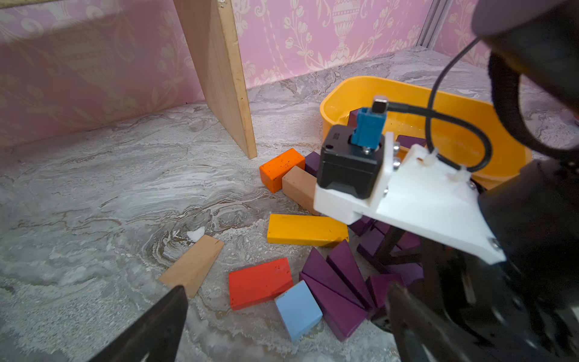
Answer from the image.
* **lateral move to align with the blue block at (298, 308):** Right by 0.01 meters
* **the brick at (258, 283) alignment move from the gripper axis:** Left by 0.03 meters, down by 0.08 meters
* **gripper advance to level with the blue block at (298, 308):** 0.04 meters
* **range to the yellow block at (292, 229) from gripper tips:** 0.14 meters
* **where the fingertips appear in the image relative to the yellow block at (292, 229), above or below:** Below
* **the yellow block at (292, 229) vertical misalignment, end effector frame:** Down by 0.06 meters
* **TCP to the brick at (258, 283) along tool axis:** 0.07 meters
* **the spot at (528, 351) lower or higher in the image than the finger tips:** Lower
